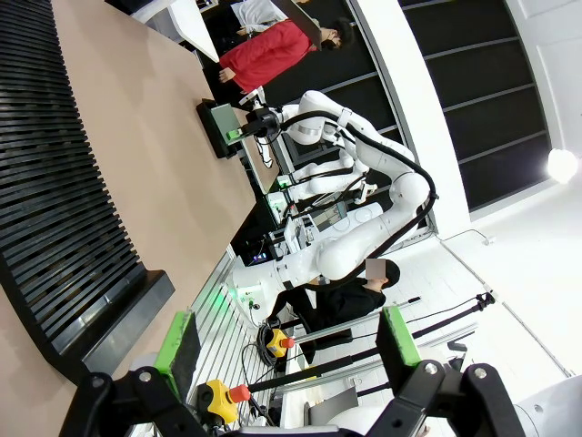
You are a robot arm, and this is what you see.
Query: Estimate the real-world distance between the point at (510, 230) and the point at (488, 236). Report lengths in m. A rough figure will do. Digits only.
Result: 0.4
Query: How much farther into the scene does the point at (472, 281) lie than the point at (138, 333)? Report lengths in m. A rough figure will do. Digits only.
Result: 3.5
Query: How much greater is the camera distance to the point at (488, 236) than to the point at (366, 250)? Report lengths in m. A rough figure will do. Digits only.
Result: 3.4
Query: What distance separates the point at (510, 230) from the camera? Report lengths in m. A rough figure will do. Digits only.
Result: 4.2
